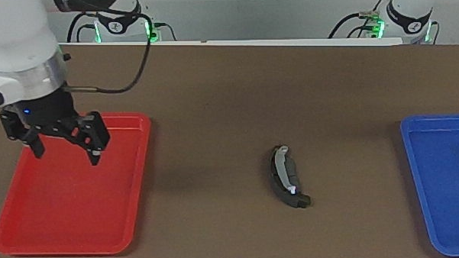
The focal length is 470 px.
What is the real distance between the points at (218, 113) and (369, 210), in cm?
41.2
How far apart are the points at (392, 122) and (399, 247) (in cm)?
31.2
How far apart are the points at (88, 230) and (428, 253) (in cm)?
67.2
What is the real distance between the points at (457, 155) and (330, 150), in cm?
28.5
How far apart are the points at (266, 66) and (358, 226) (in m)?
0.48
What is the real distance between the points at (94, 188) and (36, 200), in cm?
11.6
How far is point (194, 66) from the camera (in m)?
1.20
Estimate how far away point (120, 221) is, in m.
0.94
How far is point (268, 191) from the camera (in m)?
0.99
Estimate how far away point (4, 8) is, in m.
0.52
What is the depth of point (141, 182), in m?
0.99
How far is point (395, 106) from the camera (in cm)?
113.7
